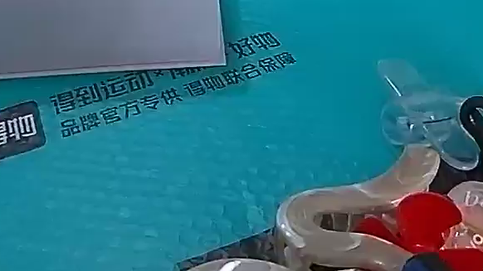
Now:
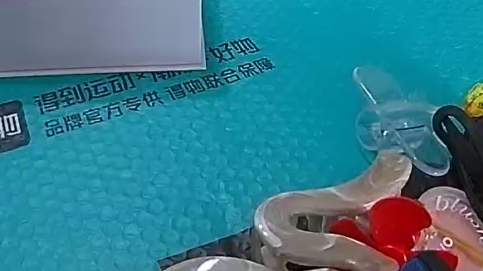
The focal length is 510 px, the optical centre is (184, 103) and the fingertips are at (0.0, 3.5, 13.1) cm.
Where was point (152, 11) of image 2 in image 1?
[169, 6]
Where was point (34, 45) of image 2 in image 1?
[49, 44]
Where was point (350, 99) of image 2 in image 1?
[375, 92]
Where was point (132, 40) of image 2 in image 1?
[149, 37]
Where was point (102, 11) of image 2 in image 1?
[118, 7]
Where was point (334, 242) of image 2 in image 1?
[359, 242]
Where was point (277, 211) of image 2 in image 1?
[300, 210]
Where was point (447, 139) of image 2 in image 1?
[476, 132]
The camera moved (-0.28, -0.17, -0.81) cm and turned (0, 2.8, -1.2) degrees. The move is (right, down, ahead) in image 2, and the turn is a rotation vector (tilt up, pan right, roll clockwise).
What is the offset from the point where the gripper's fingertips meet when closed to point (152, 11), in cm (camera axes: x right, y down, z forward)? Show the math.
Same point in image 1: (169, 6)
Lens distortion: small
Without the rotation = (169, 6) rotated by (0, -2.8, 1.2) degrees = (146, 5)
Parallax in x = 146 - 152 = -6 px, too small to triangulate
Depth by eye: about 26.9 cm
Right of the camera = (x - centre x) * depth / focal length = (152 - 184) * 26.9 / 510 = -1.7 cm
Down from the camera = (y - centre y) * depth / focal length = (11 - 103) * 26.9 / 510 = -4.9 cm
From the fingertips = (right, down, depth) - fingertips = (-1.7, -4.9, 26.9) - (0.0, 3.5, 13.1) = (-1.7, -8.4, 13.8) cm
Would closing now pinch that exact spot? no
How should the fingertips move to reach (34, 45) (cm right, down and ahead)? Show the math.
Same point in image 1: (49, 44)
Lens distortion: too large to triangulate
Depth by eye: about 28.1 cm
Right of the camera: about -8.5 cm
Down from the camera: about -3.3 cm
From the fingertips = (right, down, depth) - fingertips = (-8.5, -3.3, 28.1) - (0.0, 3.5, 13.1) = (-8.5, -6.8, 15.0) cm
Would closing now pinch that exact spot? no
